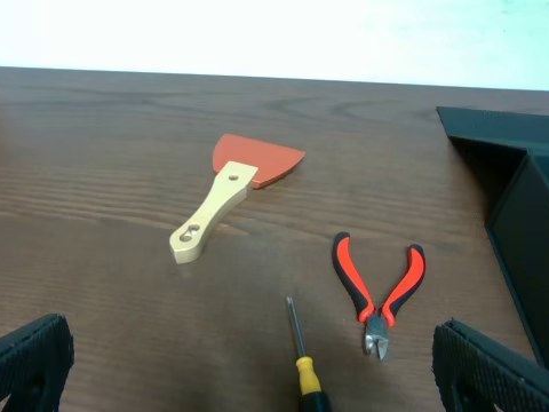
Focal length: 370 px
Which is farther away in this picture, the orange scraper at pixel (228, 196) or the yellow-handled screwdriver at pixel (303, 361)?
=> orange scraper
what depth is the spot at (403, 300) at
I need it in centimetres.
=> 27
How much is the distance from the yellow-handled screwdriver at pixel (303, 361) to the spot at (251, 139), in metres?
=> 0.29
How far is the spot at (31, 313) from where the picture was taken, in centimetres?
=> 26
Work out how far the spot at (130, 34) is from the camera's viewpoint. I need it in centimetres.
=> 57
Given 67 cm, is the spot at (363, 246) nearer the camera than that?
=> Yes.
